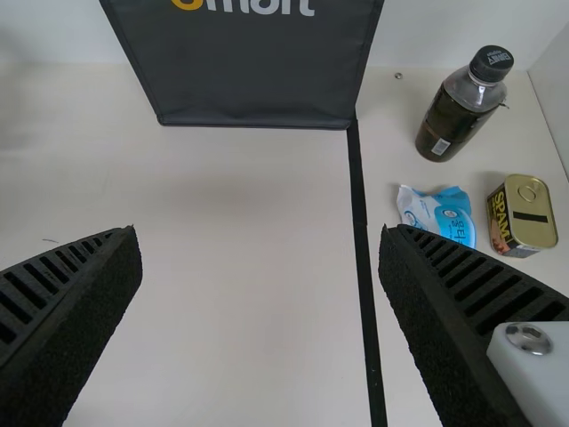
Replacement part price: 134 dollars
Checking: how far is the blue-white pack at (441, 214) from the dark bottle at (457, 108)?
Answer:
about 13.0 cm
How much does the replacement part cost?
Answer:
The replacement part costs 134 dollars.
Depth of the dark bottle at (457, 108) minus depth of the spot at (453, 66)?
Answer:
about -17.4 cm
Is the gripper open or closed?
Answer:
The gripper is open.
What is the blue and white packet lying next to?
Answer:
It is lying next to the Spam tin.
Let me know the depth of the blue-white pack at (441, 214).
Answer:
about 41.1 cm
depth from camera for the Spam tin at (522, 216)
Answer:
about 42.8 cm
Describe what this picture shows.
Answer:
Two black ridged gripper fingers reach over a white surface with a black strip across it, with a dark bottle, a blue and white packet and a Spam tin on the right and a dark grey panel with lettering at the top.
